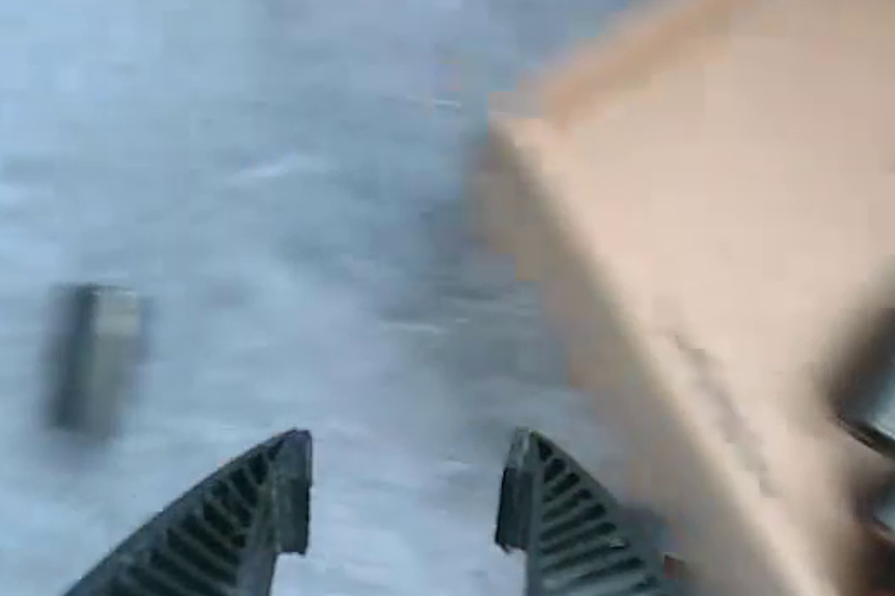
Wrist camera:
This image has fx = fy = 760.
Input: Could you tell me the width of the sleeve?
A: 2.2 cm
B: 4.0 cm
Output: A
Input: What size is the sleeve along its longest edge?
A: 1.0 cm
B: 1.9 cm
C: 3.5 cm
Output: C
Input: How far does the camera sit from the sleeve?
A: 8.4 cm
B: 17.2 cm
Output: B
